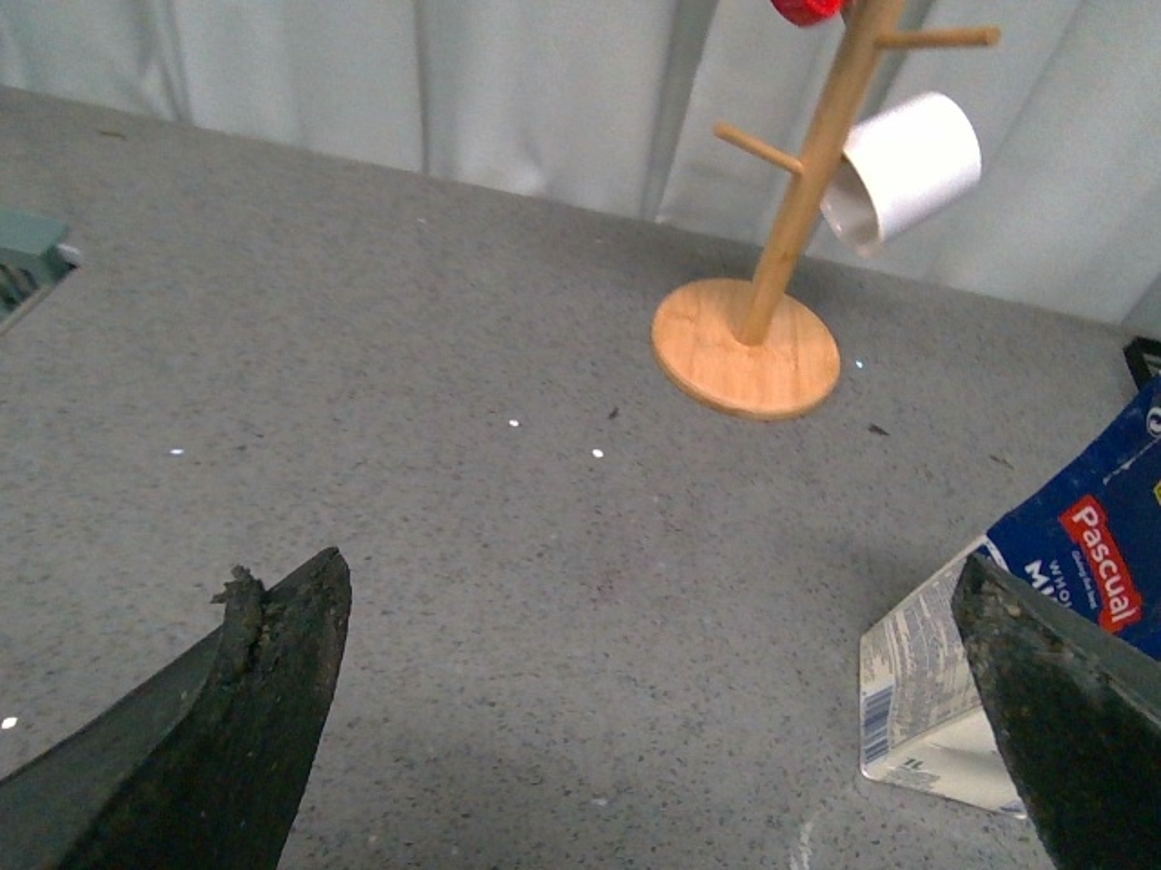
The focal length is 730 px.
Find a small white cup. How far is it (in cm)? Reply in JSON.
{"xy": [913, 154], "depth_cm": 38.5}
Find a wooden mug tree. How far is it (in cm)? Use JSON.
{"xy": [739, 345], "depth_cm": 49.0}
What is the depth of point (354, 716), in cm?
31.5
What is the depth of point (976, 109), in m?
0.482
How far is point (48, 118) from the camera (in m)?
0.586
